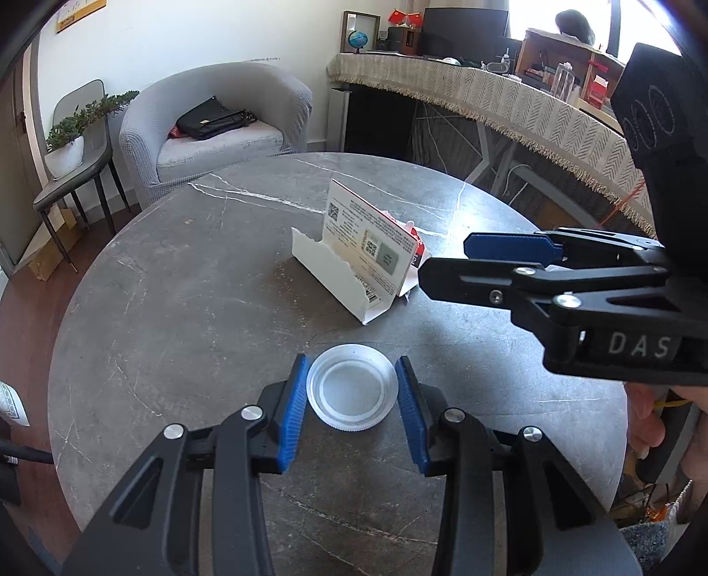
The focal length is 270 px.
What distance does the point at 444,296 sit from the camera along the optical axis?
11.0 cm

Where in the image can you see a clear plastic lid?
(352, 392)

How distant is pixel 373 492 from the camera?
0.095 m

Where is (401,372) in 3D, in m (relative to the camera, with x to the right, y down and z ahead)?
(0.020, 0.032, 0.108)

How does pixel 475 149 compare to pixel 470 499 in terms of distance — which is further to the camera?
pixel 475 149

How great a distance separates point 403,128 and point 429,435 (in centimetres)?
171.0

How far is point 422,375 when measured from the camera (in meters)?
0.136

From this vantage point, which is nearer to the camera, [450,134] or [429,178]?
[429,178]

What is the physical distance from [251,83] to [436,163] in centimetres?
109.8

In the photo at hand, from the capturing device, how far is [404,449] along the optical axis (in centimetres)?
10.9

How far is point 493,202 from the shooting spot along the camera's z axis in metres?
0.287

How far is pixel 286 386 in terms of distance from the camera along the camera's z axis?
9.3cm

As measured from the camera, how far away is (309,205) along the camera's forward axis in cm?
23.2

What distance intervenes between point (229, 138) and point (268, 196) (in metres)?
0.823

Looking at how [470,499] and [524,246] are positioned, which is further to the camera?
[524,246]

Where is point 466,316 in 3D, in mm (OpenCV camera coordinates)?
(74, 15, 165)

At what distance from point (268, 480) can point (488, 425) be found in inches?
4.38

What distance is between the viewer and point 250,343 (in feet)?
0.455

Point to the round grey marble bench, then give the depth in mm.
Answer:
(177, 310), 146 mm
